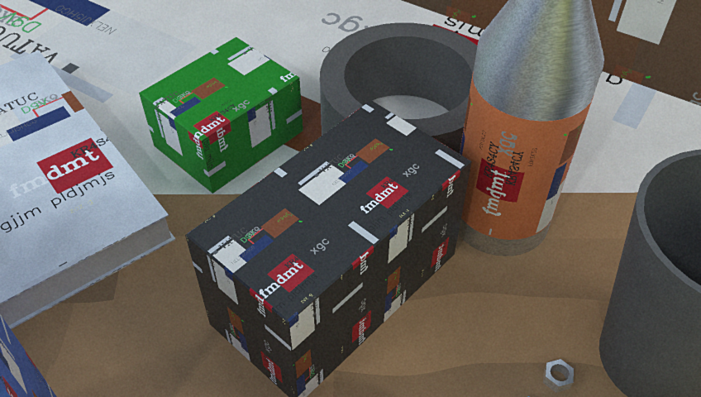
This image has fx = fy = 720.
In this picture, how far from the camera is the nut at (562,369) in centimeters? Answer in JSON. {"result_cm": 34.7}
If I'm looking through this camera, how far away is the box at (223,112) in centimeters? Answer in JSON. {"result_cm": 40.8}
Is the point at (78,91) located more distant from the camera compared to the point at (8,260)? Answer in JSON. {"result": true}
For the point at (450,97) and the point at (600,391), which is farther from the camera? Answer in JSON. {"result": "point at (450,97)"}
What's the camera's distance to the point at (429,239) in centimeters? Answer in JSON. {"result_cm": 35.3}
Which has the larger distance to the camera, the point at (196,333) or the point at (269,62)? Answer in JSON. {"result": "point at (269,62)"}
